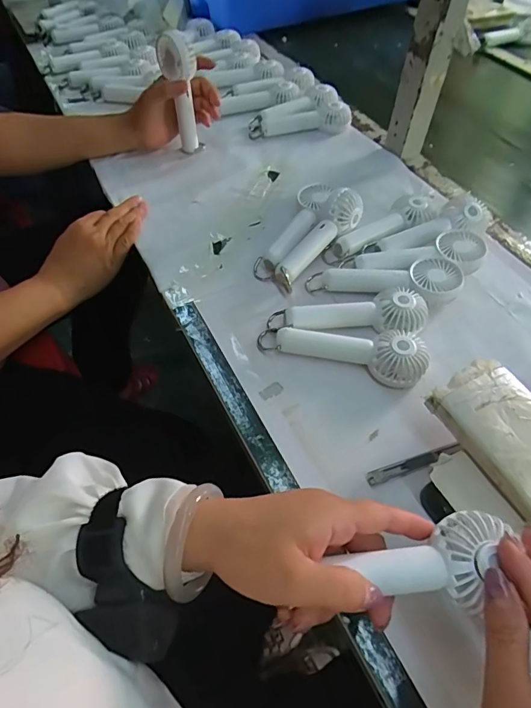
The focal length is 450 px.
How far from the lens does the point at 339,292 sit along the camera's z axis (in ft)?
1.655

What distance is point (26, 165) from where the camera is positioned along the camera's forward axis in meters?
0.640

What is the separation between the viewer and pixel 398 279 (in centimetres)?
49.0

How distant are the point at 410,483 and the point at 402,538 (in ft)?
0.344

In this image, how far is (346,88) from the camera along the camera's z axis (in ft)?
3.333

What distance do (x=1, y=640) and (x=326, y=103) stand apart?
0.773 meters

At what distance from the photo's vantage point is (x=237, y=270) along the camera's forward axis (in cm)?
53.0

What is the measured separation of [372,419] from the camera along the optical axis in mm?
418

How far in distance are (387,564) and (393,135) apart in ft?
2.023

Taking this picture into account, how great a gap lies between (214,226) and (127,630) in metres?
0.452

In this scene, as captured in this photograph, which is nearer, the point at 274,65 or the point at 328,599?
the point at 328,599

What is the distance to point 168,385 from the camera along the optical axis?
51.96 inches

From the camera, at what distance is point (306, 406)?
42.5 centimetres

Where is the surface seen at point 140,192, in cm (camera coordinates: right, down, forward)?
(-17.0, -21.9, 60.8)

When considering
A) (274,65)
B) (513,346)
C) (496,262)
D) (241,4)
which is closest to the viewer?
(513,346)

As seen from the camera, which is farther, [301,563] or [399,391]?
[399,391]

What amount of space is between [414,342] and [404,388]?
0.045 metres

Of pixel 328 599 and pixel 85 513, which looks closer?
pixel 328 599

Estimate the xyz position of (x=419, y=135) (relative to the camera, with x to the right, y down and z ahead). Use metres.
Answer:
(0.223, -0.317, 0.649)

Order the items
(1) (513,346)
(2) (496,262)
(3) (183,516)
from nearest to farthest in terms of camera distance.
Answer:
(3) (183,516), (1) (513,346), (2) (496,262)

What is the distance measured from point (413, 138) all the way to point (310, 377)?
1.418ft

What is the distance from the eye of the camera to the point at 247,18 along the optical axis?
3.287 ft

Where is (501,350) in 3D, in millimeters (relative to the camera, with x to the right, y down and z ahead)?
(250, -4, 474)
